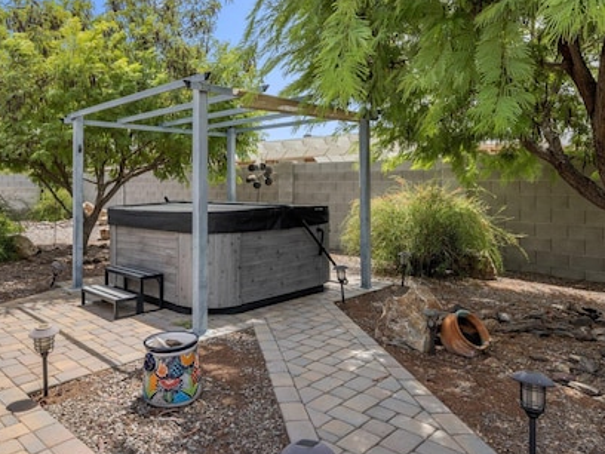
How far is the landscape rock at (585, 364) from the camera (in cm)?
344.9
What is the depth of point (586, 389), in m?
3.072
